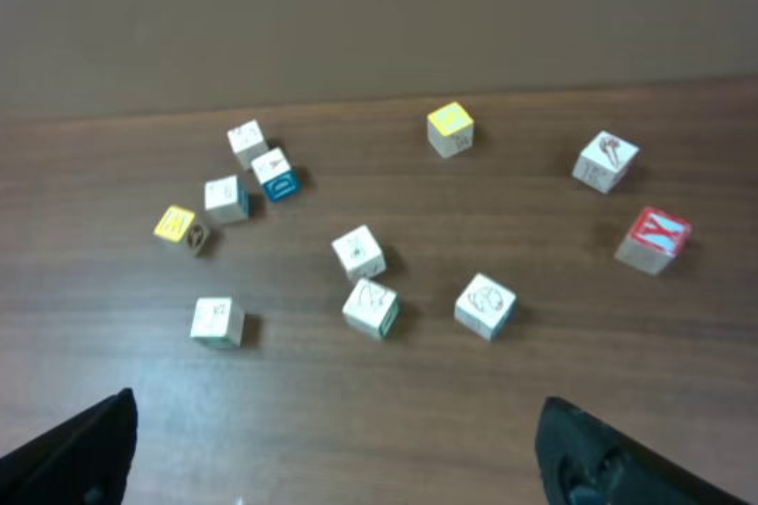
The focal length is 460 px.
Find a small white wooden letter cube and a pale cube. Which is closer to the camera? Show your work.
Small white wooden letter cube: at (486, 302), depth ≈ 30.9 cm
Pale cube: at (358, 250), depth ≈ 34.6 cm
Depths: 30.9 < 34.6
Closer: small white wooden letter cube
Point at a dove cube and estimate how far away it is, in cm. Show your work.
Pixel: (652, 246)
Edge pixels: (637, 268), (669, 215)
Apparent span = √((669 − 637)² + (268 − 215)²) = 62 px
True span ≈ 4.1 cm
Distance from the camera = focal length × true span / apparent span = 460 × 4.1 / 62 = 30.4 cm
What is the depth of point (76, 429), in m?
0.075
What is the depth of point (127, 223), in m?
0.452
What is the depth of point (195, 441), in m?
0.335
